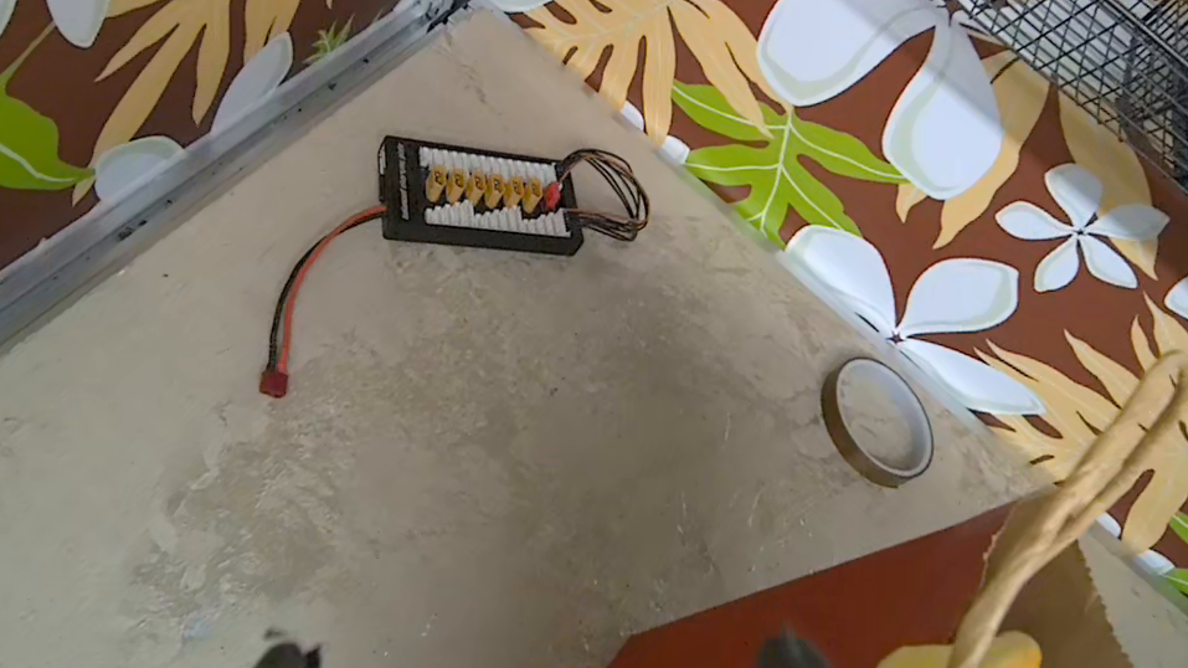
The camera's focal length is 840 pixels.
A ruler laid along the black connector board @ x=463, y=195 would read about 13.5 cm.
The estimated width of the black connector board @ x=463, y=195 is 6.6 cm.
